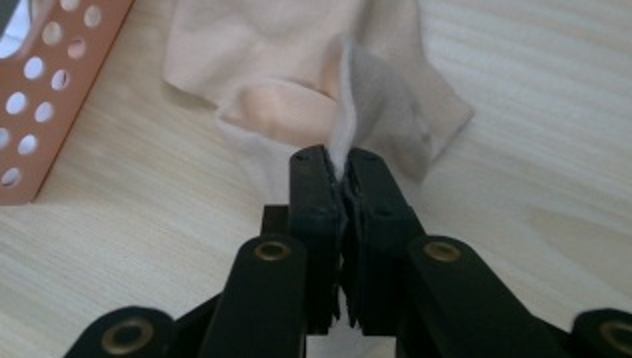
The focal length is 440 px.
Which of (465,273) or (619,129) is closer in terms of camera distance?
(465,273)

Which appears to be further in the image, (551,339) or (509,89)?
(509,89)

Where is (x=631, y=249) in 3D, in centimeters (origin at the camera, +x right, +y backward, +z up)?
(11.8, -17.0, -2.6)

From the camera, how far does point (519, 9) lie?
180 millimetres

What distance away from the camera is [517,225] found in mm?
174

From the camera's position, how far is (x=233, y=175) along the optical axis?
0.19m

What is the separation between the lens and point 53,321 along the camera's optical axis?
188mm

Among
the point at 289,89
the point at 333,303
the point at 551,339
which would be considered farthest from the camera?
the point at 289,89

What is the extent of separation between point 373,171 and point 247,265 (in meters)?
0.04

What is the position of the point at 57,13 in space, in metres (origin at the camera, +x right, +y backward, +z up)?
(-0.096, -0.153, 0.062)

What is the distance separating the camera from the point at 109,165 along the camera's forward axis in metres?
0.19

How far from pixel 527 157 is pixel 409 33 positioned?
0.226ft

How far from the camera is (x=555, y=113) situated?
17.6cm

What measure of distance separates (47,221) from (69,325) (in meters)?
0.05

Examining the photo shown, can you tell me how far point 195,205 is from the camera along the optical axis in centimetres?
18.6

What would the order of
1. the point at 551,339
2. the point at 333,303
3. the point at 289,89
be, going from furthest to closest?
the point at 289,89 > the point at 333,303 > the point at 551,339

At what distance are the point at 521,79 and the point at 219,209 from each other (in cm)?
13.6

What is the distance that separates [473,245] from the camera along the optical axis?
176 millimetres

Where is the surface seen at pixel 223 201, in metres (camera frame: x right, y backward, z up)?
(-0.040, -0.185, -0.009)

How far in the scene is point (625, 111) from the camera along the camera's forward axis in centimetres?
17.4

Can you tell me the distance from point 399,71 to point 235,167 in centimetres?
8.0

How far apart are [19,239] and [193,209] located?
8.4 cm

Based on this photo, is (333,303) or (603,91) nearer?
(333,303)
